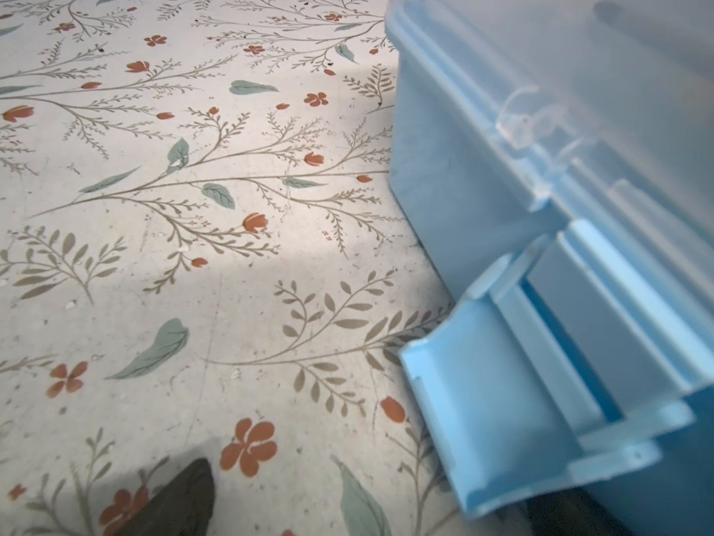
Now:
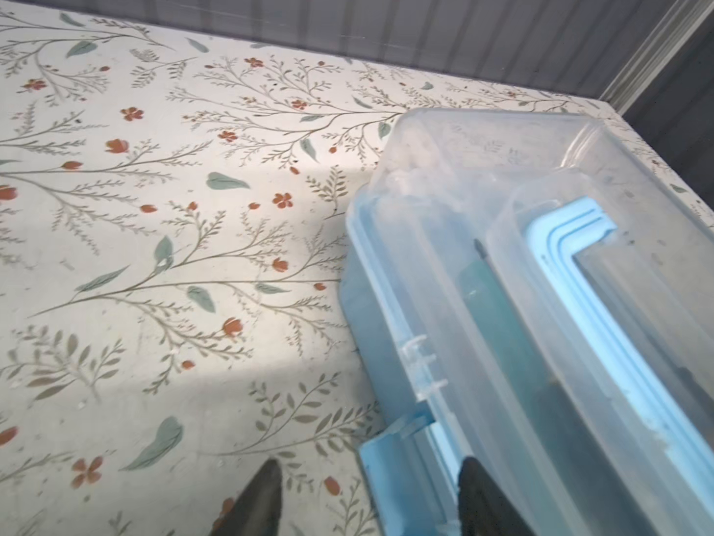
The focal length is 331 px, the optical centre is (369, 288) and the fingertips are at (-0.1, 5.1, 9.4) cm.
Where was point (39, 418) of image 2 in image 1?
[21, 318]
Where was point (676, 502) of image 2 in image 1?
out of view
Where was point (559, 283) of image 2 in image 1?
out of view
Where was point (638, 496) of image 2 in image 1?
out of view
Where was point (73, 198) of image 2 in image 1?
[89, 112]
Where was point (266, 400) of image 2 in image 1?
[297, 302]
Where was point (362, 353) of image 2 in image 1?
[426, 246]
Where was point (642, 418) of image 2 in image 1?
out of view
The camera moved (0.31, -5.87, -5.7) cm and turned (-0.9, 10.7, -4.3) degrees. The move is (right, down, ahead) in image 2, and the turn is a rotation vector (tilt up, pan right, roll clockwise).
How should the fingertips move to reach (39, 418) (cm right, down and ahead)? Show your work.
Match in image 1: (21, 318)
Lens distortion: small
With the camera's turn undone = (21, 318) rotated by (0.9, -10.7, 4.3) degrees = (-144, 284)
Parallax in x = -144 − 39 = -183 px
Pixels from centre = -144 − 369 = -513 px
Depth = (focal length × move right − pixels from centre × move ahead) ÷ parallax = (331 × 0.31 − (-513) × (-5.7)) ÷ (-183) = (102.61 − 2924.1) ÷ (-183) = -2821.49 ÷ (-183) = 15.4 cm
Right of the camera ≈ -15.4 cm
Down from the camera ≈ 5.7 cm
Offset = (right, down, depth) − fingertips = (-15.4, 5.7, 15.4) − (-0.1, 5.1, 9.4) = (-15.3, 0.6, 6.0) cm
Would closing now pinch that exact spot? no
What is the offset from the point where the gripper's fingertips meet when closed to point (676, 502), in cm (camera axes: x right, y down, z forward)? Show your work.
Match in image 1: out of view, so can't triangulate
Depth by eye ≈ 8.5 cm
Right of the camera ≈ 7.9 cm
Down from the camera ≈ 5.2 cm
Offset = (right, down, depth) − fingertips = (7.9, 5.2, 8.5) − (-0.1, 5.1, 9.4) = (8.0, 0.1, -0.9) cm
Would closing now pinch that exact spot? no
